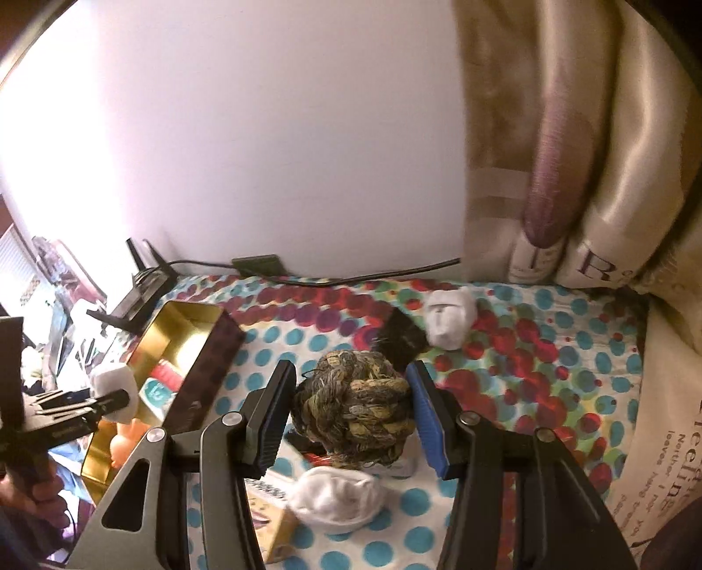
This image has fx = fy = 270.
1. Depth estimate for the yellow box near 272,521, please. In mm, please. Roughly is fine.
148 mm
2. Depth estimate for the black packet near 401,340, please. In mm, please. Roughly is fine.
245 mm
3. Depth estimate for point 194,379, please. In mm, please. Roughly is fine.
250 mm
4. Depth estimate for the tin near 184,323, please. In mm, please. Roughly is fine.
378 mm
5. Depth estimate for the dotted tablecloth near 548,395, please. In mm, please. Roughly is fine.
182 mm
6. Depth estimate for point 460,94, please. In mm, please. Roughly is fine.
165 mm
